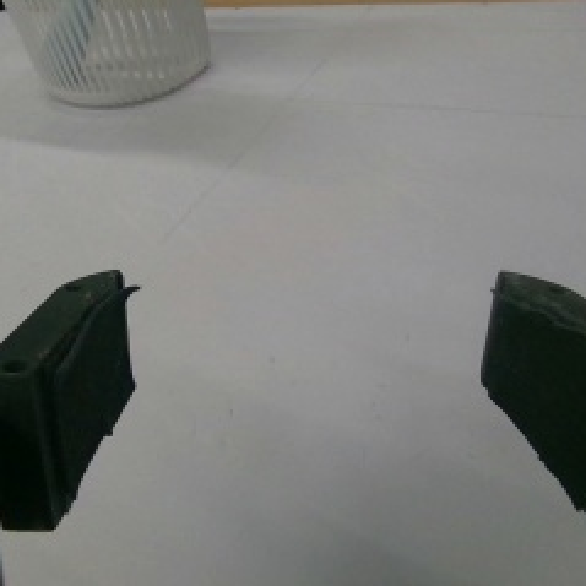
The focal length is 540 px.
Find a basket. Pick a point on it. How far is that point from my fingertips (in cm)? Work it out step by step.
Where the fingertips would meet: at (305, 322), depth ~ 11.2 cm
Basket: at (109, 45), depth ~ 31.1 cm
Forward = object depth - fingertip depth = 31.1 - 11.2 = 19.9 cm
Right of the fingertips ~ -9.9 cm
Down from the fingertips ~ -15.1 cm
Straight-line distance = sqrt(forward**2 + right**2 + down**2) = sqrt(19.9**2 + (-9.9)**2 + (-15.1)**2) = 26.9 cm
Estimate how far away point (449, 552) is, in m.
0.130
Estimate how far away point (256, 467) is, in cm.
15.4
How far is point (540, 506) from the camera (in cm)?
13.4
